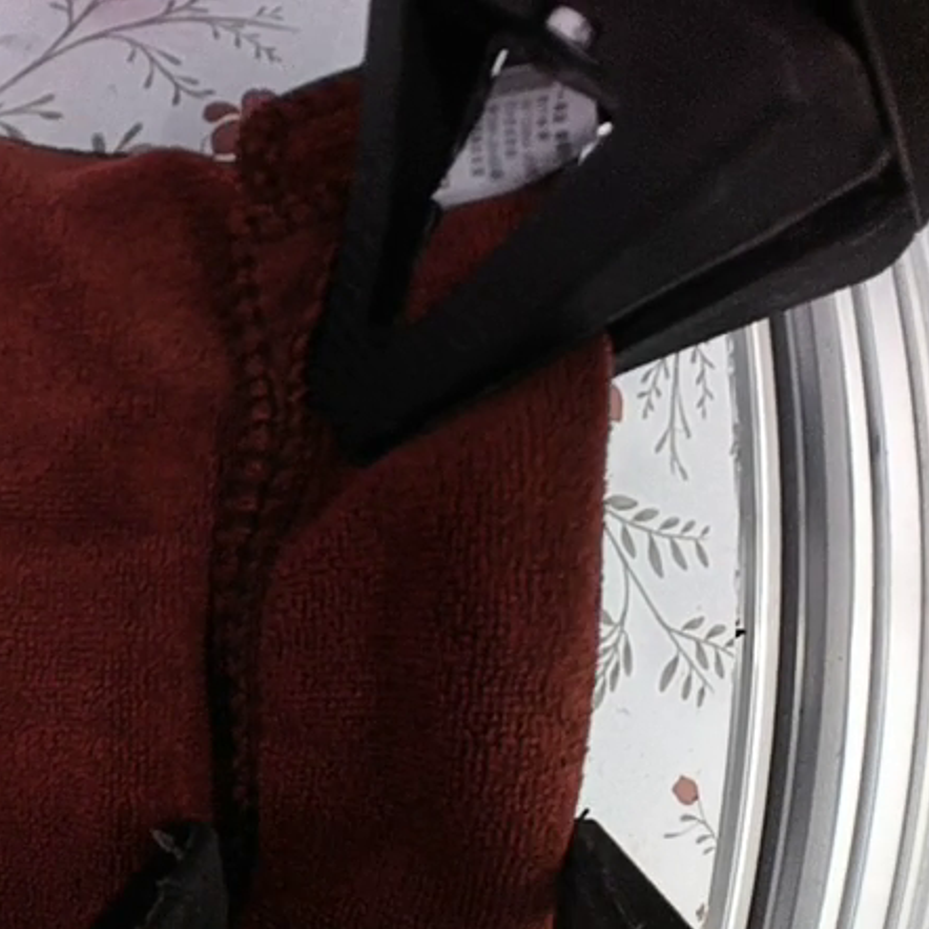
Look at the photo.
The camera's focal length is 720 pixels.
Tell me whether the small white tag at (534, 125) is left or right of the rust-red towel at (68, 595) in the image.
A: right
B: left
A: right
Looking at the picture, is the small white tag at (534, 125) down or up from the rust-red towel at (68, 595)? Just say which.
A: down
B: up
B: up
